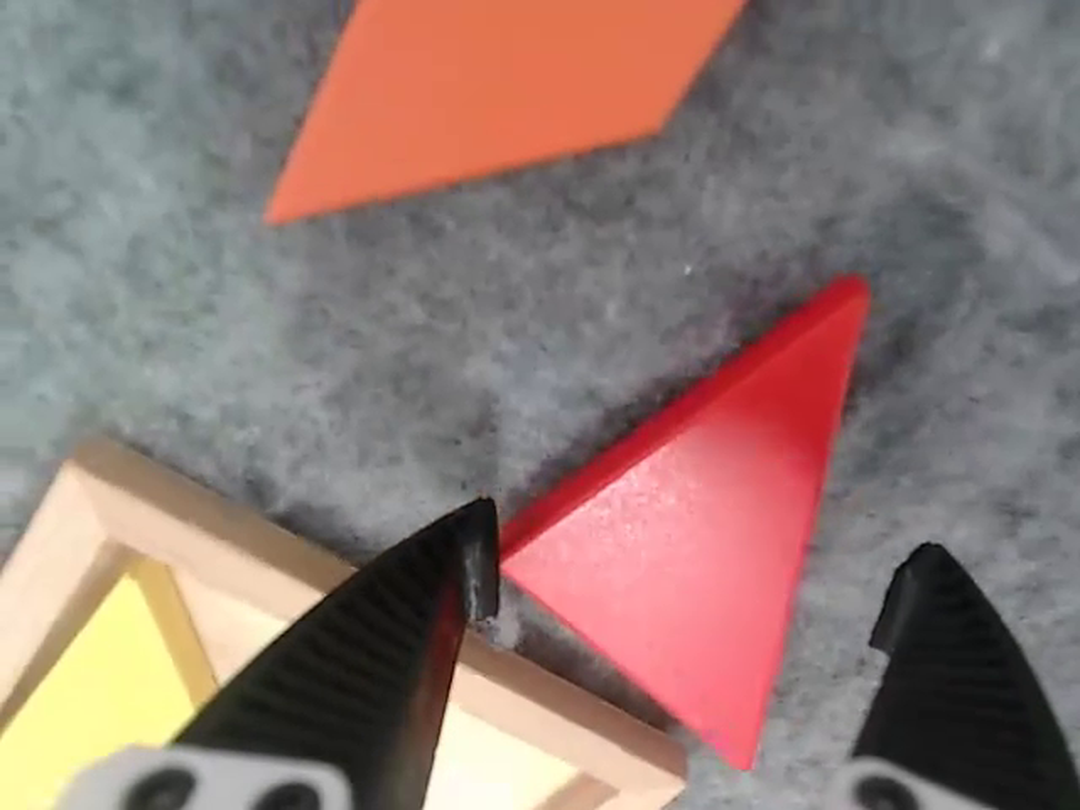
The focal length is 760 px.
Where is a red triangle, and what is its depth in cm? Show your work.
Location: (711, 530)
Edge pixels: (580, 468), (814, 527)
Apparent size = sqrt((814 - 580)^2 + (527 - 468)^2) = 241 px
Real size: about 3.7 cm
Depth = focal length * real size / apparent size = 760 * 3.7 / 241 = 11.7 cm
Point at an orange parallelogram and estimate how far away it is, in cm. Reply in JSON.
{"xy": [508, 76], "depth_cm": 8.7}
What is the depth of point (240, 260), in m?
0.110
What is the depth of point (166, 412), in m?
0.123
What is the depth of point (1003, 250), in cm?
10.7
